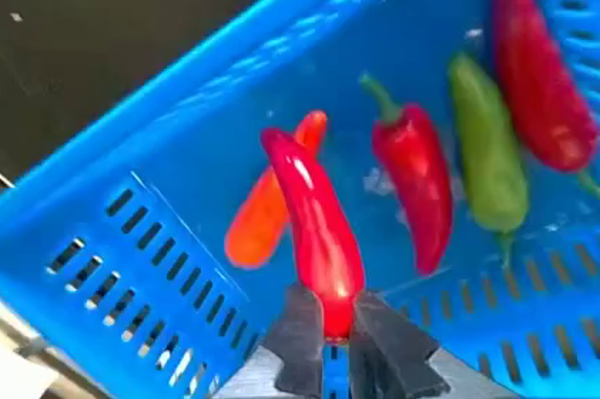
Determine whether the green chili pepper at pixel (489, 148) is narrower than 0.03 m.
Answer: yep
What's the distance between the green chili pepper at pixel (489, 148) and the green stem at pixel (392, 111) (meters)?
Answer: 0.028
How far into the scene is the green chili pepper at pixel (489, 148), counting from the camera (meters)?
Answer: 0.125
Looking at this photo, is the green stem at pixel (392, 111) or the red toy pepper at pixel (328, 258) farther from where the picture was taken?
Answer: green stem
